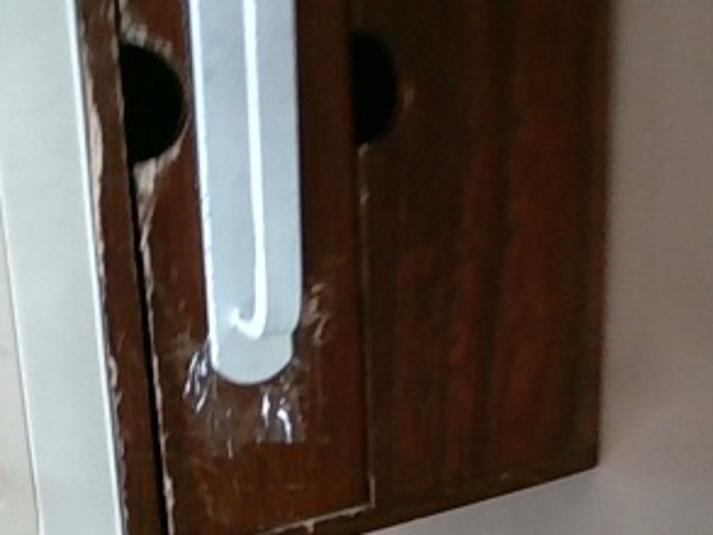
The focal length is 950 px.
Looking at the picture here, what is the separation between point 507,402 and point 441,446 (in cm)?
3.4

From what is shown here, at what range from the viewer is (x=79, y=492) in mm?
319

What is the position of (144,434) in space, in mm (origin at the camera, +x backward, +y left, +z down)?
(-322, 73, 57)

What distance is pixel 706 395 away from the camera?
36.5cm

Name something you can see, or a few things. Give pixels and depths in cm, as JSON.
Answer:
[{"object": "white bar handle", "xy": [242, 79], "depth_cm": 30.1}]

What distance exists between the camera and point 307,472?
1.173ft

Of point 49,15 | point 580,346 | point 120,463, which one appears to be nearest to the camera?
point 49,15

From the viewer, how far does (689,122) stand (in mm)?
351

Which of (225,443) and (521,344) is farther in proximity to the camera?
(521,344)

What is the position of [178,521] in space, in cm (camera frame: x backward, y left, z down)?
(-33.5, 6.4, 9.1)

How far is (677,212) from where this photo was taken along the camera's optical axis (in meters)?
0.36

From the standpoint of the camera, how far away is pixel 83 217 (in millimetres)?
296

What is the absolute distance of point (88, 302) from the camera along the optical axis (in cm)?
30.4

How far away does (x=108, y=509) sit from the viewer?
32.6 cm

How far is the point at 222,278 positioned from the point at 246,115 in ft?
0.18

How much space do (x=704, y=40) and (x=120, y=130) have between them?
20.5 cm

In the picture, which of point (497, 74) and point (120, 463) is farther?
point (497, 74)

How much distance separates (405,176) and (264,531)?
14.3 centimetres
